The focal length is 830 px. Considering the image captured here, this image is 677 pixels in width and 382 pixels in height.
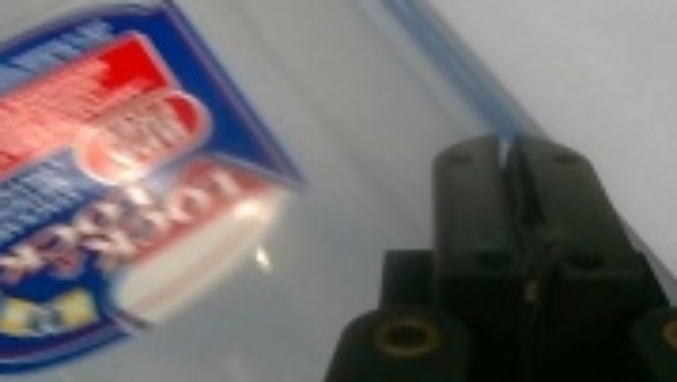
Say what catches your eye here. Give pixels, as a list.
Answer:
- container (1, 96)

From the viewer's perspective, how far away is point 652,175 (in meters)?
0.20

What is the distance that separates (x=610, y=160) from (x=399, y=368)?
151 millimetres

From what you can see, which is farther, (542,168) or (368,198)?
(368,198)

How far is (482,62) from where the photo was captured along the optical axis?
8.61 inches

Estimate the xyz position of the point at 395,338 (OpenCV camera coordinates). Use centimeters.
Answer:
(0.5, 1.3, 7.6)

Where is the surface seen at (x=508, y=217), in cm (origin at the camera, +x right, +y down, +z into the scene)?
(1.9, 0.3, 9.1)

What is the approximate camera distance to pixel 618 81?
0.22 metres

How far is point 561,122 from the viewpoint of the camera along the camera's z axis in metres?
0.21

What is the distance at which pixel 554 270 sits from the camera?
0.261 ft

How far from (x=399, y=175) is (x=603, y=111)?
0.195ft

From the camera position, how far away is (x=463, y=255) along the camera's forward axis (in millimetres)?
83

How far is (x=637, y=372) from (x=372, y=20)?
0.551ft

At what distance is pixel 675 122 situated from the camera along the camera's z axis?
209 mm

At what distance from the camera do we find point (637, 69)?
0.22 m
